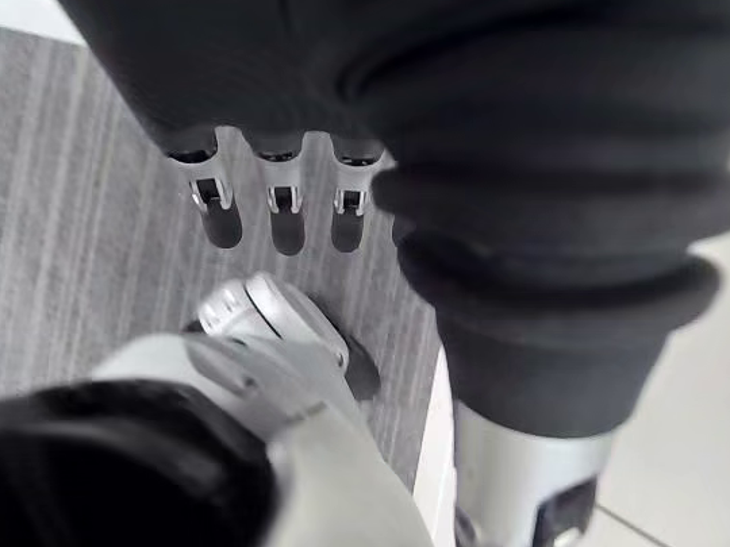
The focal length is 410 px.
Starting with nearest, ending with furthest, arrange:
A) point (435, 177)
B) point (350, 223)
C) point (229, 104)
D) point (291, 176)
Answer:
point (435, 177)
point (229, 104)
point (291, 176)
point (350, 223)

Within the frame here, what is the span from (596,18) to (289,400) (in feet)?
0.449

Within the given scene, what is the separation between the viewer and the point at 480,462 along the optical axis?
0.088m

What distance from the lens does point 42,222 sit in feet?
1.721

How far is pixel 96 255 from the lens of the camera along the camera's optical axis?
537mm

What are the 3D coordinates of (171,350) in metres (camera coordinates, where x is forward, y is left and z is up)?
(0.150, 0.072, -0.028)

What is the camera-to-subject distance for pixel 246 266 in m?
0.569

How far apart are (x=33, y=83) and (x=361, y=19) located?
66.0cm

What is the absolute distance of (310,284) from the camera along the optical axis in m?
0.578

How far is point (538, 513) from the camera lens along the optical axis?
3.56 inches

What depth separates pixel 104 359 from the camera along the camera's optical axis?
540mm

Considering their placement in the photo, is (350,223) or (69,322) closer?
(350,223)

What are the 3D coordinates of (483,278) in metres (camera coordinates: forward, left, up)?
(0.064, -0.019, -0.001)

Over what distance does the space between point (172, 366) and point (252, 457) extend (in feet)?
0.158

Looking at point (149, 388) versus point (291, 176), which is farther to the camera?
point (291, 176)

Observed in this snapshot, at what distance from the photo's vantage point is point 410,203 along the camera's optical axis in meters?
0.066

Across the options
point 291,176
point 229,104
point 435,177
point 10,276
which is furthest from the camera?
point 10,276

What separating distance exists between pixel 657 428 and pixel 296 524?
253 millimetres

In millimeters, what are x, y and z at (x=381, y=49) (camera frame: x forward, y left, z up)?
(57, -2, 31)

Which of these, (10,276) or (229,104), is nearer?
(229,104)

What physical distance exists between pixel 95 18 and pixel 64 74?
2.007 ft

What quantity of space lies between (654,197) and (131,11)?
0.260 feet

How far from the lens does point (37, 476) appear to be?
0.087 meters
